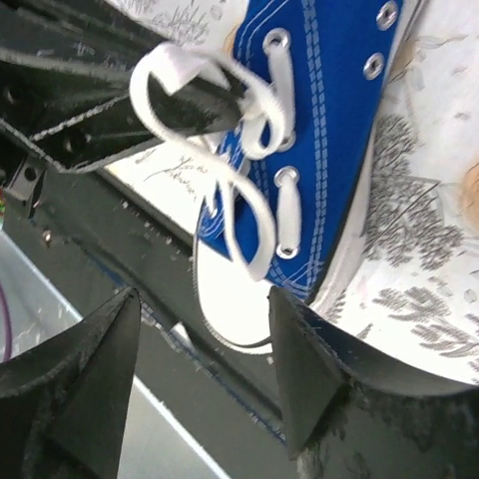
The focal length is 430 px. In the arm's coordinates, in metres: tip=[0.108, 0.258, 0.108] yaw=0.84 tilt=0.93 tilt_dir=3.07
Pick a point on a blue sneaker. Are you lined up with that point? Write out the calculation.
Blue sneaker: pixel (281, 215)
Where the gripper would land if lowered vertically: (288, 266)
Gap right in the picture ≈ 0.001 m
Gap up in the picture ≈ 0.023 m
Picture right, in the arm's axes = (cos(yaw), sin(yaw)) = (cos(0.84), sin(0.84)) = (0.667, 0.745)
Picture up, in the arm's axes = (-sin(yaw), cos(yaw)) = (-0.745, 0.667)
Move = gap right * picture right + gap up * picture up = 0.001 * (0.667, 0.745) + 0.023 * (-0.745, 0.667) = (-0.016, 0.016) m
New position = tip + move = (0.108, 0.258) + (-0.016, 0.016) = (0.092, 0.274) m
Distance to move = sqrt((-0.016)^2 + 0.016^2) = 0.023 m
Lined up (within 0.02 m)? 0.023 >= 0.02, so no
